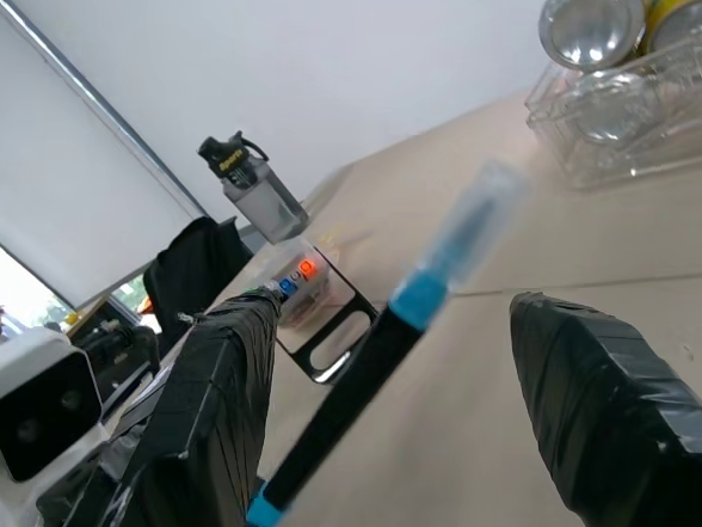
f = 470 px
From the camera's viewpoint, the farther of the point at column 334, row 314 and the point at column 213, row 163 is the point at column 213, row 163.
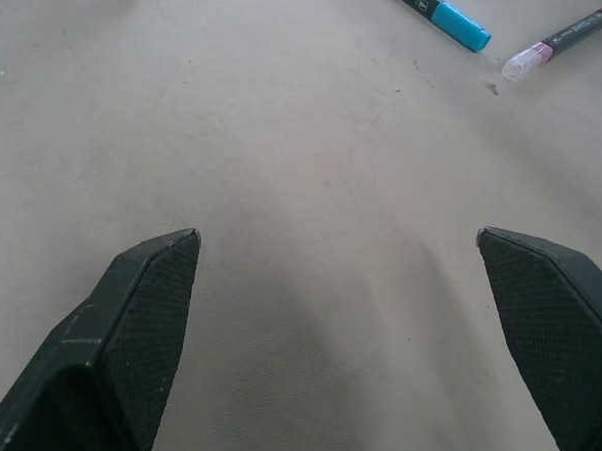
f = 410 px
From the camera's viewpoint, the farther of the point at column 513, row 90 and the point at column 287, row 104 is the point at column 513, row 90.
